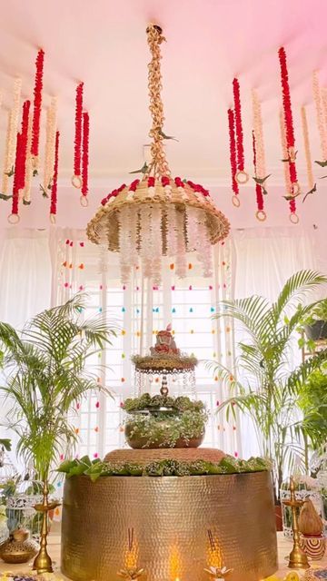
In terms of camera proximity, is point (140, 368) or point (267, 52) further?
point (267, 52)

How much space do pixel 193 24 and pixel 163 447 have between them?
112 inches

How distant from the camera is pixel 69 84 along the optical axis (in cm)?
418

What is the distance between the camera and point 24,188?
154 inches

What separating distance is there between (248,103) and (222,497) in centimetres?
336

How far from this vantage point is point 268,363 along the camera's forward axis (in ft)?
14.6

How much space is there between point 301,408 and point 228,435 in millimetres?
1014

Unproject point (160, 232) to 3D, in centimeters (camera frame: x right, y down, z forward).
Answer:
(-2, -29, 259)

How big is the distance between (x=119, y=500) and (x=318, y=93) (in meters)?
3.05

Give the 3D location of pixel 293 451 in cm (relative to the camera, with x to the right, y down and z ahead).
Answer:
(118, 145, 460)

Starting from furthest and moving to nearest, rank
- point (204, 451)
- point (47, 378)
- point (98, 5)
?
point (47, 378) → point (98, 5) → point (204, 451)

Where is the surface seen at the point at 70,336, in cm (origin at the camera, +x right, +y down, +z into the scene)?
(-80, 39, 437)

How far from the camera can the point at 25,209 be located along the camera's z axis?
5.77 meters

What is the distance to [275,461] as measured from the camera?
438 centimetres

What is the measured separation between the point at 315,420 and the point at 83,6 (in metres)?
3.48

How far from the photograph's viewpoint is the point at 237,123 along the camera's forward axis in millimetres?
3840

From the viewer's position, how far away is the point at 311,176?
402cm

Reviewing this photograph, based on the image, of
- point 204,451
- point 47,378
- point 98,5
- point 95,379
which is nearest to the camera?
point 204,451

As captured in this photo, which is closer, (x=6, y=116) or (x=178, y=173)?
(x=6, y=116)

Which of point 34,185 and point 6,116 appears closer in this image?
point 6,116

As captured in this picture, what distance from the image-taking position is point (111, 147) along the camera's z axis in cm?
527

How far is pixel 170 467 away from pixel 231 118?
2822 mm

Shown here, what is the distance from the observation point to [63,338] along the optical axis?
4.37 m
